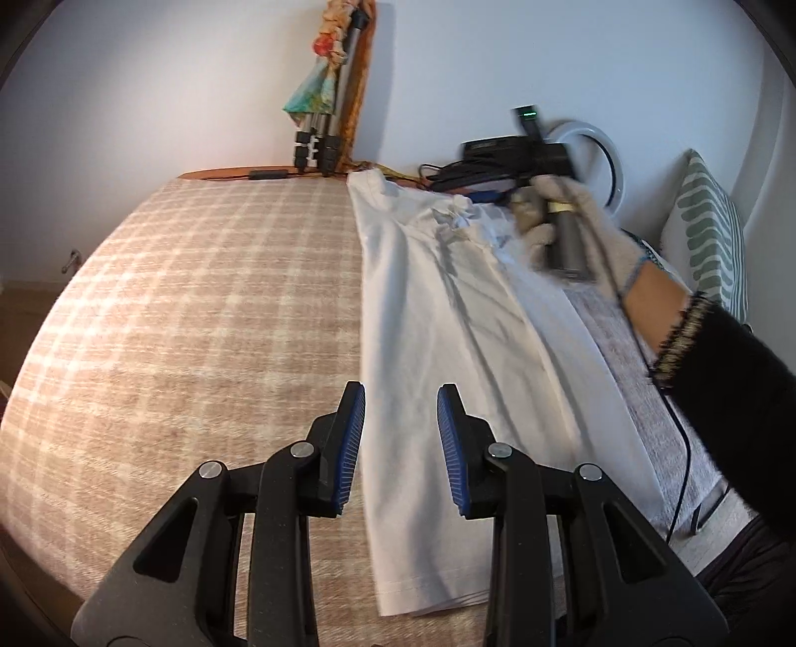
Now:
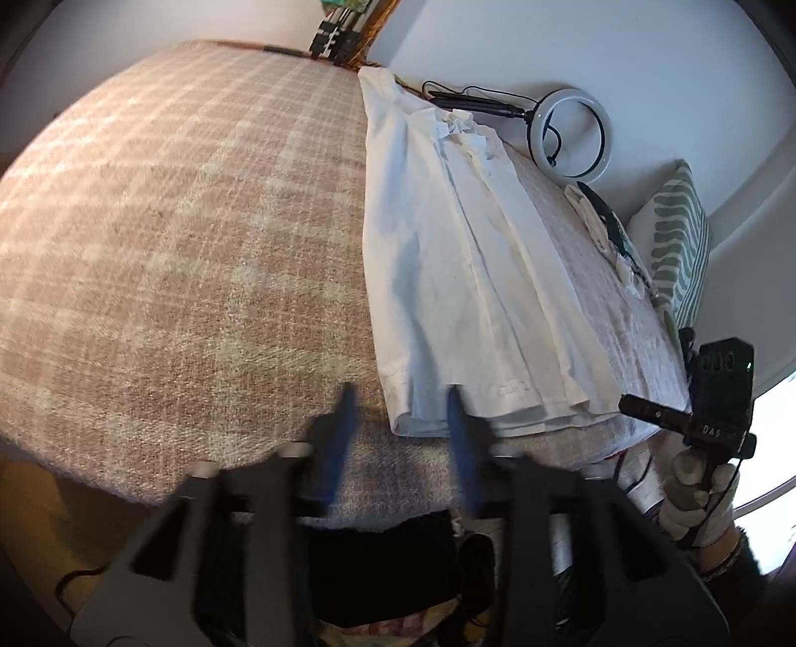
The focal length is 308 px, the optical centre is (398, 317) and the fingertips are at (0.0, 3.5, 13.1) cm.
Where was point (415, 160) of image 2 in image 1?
[416, 290]
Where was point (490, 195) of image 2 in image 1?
[507, 300]
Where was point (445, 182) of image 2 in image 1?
[452, 310]
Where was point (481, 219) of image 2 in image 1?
[500, 341]
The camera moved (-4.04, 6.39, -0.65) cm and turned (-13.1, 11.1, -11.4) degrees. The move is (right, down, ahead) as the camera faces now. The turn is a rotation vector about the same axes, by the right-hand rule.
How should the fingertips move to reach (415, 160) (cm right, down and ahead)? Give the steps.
Match in image 1: (416, 290)
Lens distortion: too large to triangulate
Depth ≈ 26.6 cm
Right of the camera ≈ 1.6 cm
Down from the camera ≈ -15.0 cm
Offset = (right, down, depth) − fingertips = (1.6, -15.0, 26.6) − (0.0, 3.5, 13.1) = (1.6, -18.5, 13.5) cm
Between the fingers? no
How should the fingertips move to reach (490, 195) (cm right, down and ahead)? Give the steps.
Match in image 1: (507, 300)
Lens distortion: too large to triangulate
Depth ≈ 31.3 cm
Right of the camera ≈ 10.3 cm
Down from the camera ≈ -13.6 cm
Offset = (right, down, depth) − fingertips = (10.3, -13.6, 31.3) − (0.0, 3.5, 13.1) = (10.3, -17.1, 18.2) cm
Between the fingers? no
